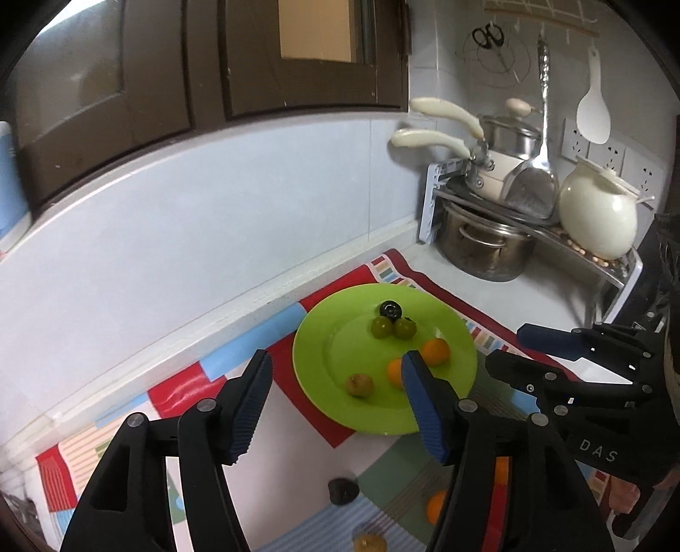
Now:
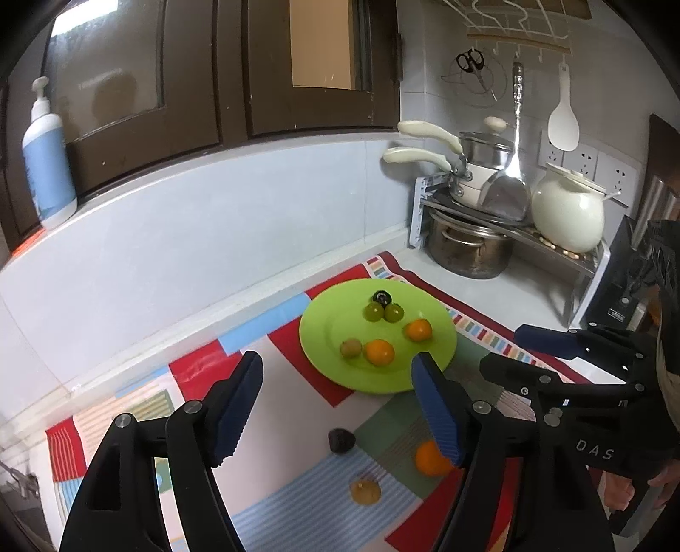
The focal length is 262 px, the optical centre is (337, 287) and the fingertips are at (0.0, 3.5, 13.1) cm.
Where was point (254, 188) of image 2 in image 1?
[232, 181]
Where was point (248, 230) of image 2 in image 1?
[227, 232]
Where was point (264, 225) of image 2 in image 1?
[247, 225]
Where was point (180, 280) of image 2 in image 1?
[150, 297]
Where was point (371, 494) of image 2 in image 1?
[377, 550]
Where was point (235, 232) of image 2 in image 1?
[211, 236]
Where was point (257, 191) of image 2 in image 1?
[236, 184]
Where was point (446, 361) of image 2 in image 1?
[465, 390]
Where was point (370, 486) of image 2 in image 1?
[376, 543]
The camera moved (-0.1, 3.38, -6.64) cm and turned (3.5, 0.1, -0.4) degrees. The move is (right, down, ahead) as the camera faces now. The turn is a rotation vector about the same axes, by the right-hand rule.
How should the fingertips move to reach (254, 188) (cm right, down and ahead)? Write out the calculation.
Same point in image 1: (232, 181)
Lens distortion: too large to triangulate
Estimated depth ≈ 30.9 cm
Right of the camera ≈ -10.7 cm
Down from the camera ≈ -12.8 cm
From the fingertips = (right, down, depth) − fingertips = (-10.7, -12.8, 30.9) − (0.0, 3.5, 13.1) = (-10.7, -16.3, 17.8) cm
Between the fingers? no
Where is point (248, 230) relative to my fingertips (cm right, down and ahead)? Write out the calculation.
Same point in image 1: (227, 232)
Lens distortion: too large to triangulate
Estimated depth ≈ 33.3 cm
Right of the camera ≈ -12.0 cm
Down from the camera ≈ -7.7 cm
From the fingertips = (right, down, depth) − fingertips = (-12.0, -7.7, 33.3) − (0.0, 3.5, 13.1) = (-12.0, -11.2, 20.2) cm
Between the fingers? no
